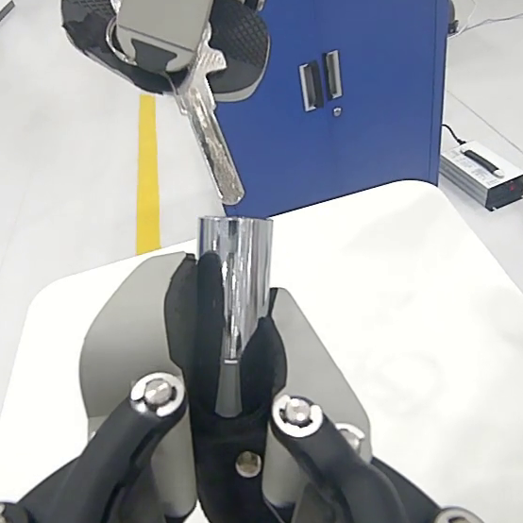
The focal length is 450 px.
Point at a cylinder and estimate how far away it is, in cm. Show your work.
Position in the image: (241, 244)
Endpoints: (227, 416), (235, 217)
Size in pixels = √((235 - 227)² + (416 - 217)²) = 199 px
Real size ≈ 4.7 cm
Depth = focal length · real size / size in pixels = 450 · 4.7 / 199 = 10.6 cm
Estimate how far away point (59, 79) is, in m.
3.24
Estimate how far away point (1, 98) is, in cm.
334.1
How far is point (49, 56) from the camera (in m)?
3.71
